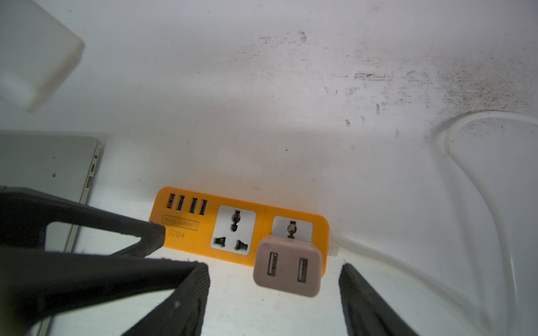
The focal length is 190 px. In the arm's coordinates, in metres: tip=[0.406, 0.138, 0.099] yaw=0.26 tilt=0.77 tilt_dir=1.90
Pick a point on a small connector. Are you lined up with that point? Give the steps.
Small connector: pixel (288, 266)
Spot straight below the gripper: (272, 267)
Gap right in the image: about 0.009 m
Gap up in the image: about 0.001 m
Image right, in the arm's axes = (cos(yaw), sin(yaw)) = (cos(0.26), sin(0.26)) = (0.966, 0.257)
Image up, in the arm's axes = (-sin(yaw), cos(yaw)) = (-0.257, 0.966)
Move = gap right * image right + gap up * image up = 0.009 * (0.966, 0.257) + 0.001 * (-0.257, 0.966) = (0.008, 0.003) m
Target = tip + move = (0.406, 0.138) + (0.008, 0.003) = (0.414, 0.141) m
Length of the move = sqrt(0.008^2 + 0.003^2) = 0.009 m
Lined up (within 0.02 m)? 0.009 < 0.02, so yes
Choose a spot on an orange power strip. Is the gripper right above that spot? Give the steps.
Orange power strip: pixel (215, 226)
Spot straight below the gripper: (272, 267)
Gap right in the image: about -0.052 m
Gap up in the image: about 0.022 m
Image right, in the arm's axes = (cos(yaw), sin(yaw)) = (cos(0.26), sin(0.26)) = (0.966, 0.257)
Image up, in the arm's axes = (-sin(yaw), cos(yaw)) = (-0.257, 0.966)
Move = gap right * image right + gap up * image up = -0.052 * (0.966, 0.257) + 0.022 * (-0.257, 0.966) = (-0.056, 0.008) m
Target = tip + move = (0.406, 0.138) + (-0.056, 0.008) = (0.350, 0.146) m
Length of the move = sqrt((-0.056)^2 + 0.008^2) = 0.057 m
Lined up (within 0.02 m)? 0.057 >= 0.02, so no
